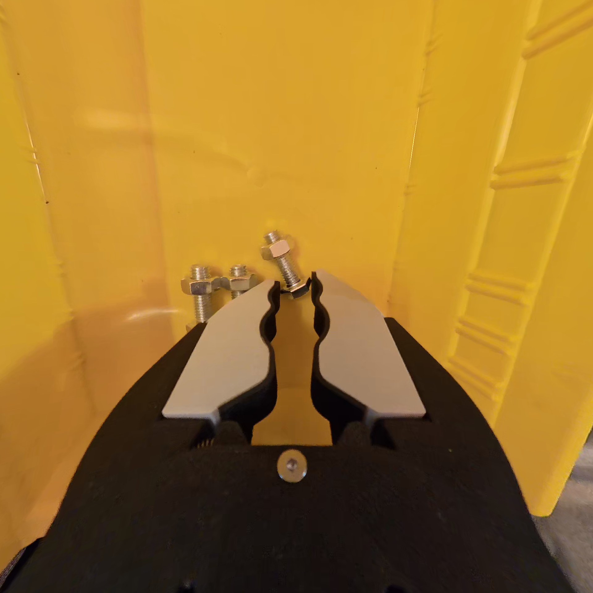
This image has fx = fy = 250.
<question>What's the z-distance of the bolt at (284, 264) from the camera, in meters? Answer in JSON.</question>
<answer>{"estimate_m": 0.134}</answer>
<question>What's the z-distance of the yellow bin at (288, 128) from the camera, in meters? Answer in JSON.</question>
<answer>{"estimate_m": 0.126}</answer>
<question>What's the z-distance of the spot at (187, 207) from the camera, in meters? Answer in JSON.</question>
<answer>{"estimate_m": 0.124}</answer>
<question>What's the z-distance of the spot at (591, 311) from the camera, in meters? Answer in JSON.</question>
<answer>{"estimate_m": 0.084}</answer>
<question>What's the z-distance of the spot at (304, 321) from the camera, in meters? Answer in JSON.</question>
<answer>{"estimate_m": 0.159}</answer>
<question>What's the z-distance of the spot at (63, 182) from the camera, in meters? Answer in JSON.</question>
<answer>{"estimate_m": 0.108}</answer>
